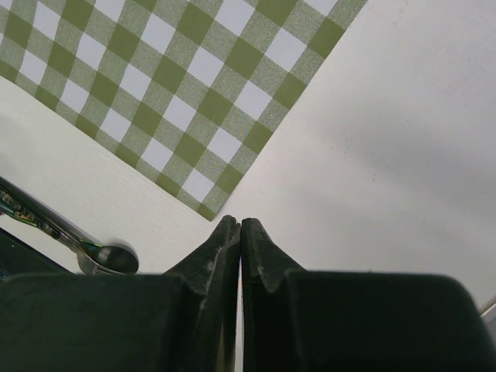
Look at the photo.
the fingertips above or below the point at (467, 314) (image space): Above
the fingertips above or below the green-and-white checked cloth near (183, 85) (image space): Below
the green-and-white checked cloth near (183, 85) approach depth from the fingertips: 160 millimetres
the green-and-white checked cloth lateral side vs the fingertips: Left
